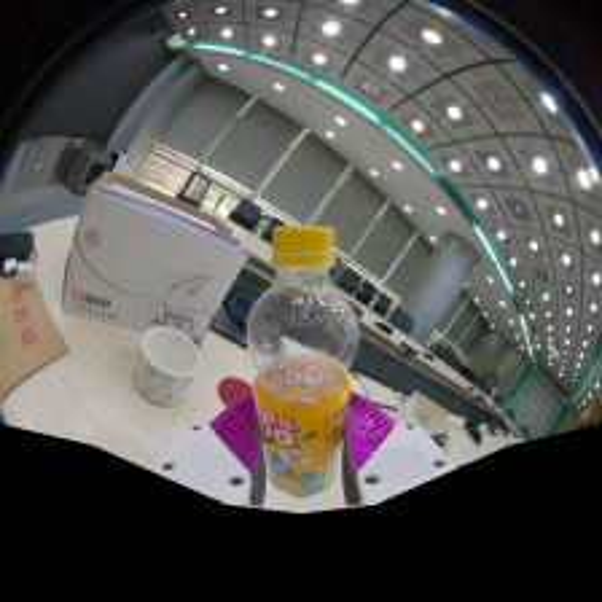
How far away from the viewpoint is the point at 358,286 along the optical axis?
575.4 centimetres

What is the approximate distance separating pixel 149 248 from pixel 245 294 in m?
0.36

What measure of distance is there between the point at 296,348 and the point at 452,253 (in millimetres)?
5132

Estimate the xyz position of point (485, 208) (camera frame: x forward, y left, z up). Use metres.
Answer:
(2.438, -2.721, 1.363)

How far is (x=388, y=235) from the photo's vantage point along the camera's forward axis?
584.2 centimetres

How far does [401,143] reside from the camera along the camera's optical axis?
2587 millimetres

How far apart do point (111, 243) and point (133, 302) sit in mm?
114

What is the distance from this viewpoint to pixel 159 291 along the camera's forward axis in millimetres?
342

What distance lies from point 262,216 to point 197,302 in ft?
13.85

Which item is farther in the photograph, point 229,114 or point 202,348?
point 229,114

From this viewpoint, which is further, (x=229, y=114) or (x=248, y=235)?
(x=229, y=114)

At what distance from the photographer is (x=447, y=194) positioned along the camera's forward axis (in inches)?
117.70

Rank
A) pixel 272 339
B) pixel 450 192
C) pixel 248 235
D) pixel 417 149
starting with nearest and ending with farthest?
pixel 272 339 < pixel 248 235 < pixel 417 149 < pixel 450 192

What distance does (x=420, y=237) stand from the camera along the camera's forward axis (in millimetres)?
6130

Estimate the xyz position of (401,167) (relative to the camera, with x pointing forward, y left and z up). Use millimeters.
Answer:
(3330, -1743, 2298)

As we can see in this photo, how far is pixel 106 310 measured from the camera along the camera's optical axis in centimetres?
29.4

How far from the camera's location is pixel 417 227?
5.64 metres

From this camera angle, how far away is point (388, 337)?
200.4 centimetres

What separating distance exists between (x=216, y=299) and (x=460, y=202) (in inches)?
159.32

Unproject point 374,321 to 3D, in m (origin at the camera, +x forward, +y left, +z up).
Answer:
(2.255, -0.731, -0.206)

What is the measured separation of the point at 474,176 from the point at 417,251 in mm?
4469

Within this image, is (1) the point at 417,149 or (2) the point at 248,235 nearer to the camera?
(2) the point at 248,235

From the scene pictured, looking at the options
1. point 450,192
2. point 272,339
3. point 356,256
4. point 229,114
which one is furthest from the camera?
point 356,256
